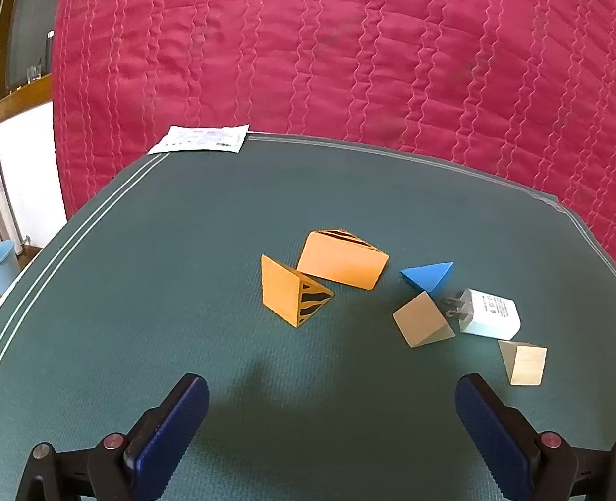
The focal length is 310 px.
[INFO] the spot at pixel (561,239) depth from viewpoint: 34.2 centimeters
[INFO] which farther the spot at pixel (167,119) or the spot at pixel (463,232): The spot at pixel (167,119)
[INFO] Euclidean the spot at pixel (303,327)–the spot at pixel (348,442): 7.8 centimeters
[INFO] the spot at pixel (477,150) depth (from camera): 49.2 centimeters
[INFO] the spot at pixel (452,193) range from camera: 38.9 centimeters
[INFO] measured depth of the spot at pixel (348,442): 13.0 centimeters
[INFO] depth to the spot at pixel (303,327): 18.8 centimeters
